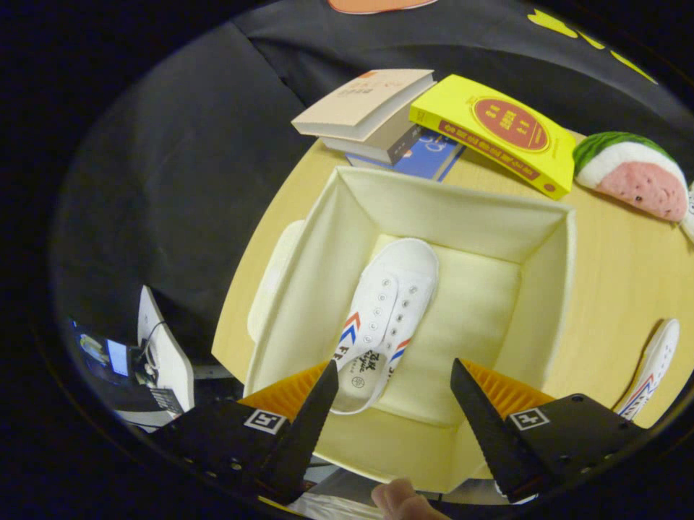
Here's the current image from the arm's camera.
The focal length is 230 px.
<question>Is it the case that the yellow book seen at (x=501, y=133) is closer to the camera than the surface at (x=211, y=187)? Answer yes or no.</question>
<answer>yes</answer>
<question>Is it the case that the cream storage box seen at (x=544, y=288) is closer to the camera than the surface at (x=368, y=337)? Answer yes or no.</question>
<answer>yes</answer>
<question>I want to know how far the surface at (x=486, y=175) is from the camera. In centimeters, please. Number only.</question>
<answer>30.1</answer>
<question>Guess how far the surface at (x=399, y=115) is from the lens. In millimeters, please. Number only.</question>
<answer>297</answer>
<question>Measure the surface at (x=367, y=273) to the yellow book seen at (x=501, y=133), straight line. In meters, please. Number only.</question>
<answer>0.300</answer>
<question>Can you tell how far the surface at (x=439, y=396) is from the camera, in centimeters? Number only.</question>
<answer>21.5</answer>
